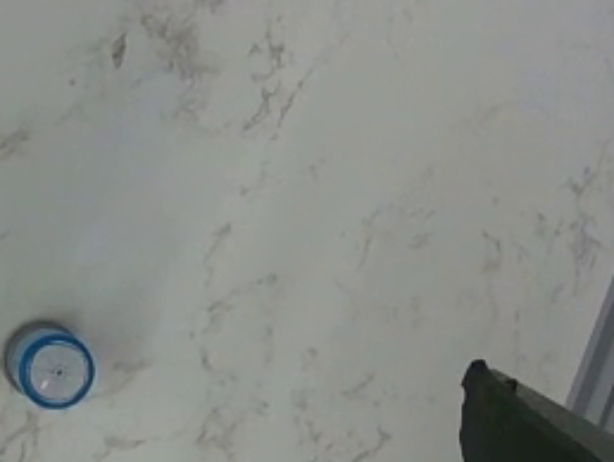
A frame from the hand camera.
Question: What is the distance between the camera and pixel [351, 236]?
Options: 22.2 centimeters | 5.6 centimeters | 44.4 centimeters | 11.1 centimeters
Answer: 44.4 centimeters

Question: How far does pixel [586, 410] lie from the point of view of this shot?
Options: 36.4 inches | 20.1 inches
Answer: 20.1 inches

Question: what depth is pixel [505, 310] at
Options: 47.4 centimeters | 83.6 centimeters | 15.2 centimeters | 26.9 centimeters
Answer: 47.4 centimeters

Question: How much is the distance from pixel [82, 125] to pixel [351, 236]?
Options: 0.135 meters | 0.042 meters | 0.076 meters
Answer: 0.135 meters

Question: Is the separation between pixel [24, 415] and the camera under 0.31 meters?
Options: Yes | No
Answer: No

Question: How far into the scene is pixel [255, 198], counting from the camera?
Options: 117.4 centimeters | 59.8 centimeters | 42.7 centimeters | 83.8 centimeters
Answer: 42.7 centimeters

